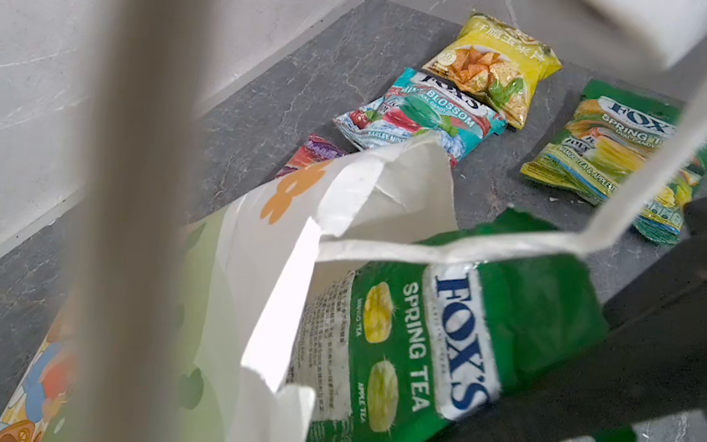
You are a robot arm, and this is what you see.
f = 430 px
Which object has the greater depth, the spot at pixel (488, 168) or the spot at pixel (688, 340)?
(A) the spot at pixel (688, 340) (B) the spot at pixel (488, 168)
B
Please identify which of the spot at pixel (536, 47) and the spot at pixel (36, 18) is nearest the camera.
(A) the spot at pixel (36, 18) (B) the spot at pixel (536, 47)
A
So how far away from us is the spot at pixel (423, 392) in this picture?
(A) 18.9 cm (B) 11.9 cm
B
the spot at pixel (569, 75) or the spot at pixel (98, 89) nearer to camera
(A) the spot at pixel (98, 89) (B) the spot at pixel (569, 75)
A
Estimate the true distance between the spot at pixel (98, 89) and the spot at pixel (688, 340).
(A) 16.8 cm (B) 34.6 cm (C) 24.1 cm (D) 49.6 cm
D
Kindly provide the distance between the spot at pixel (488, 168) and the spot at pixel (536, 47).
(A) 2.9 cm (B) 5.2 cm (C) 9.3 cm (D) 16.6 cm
D
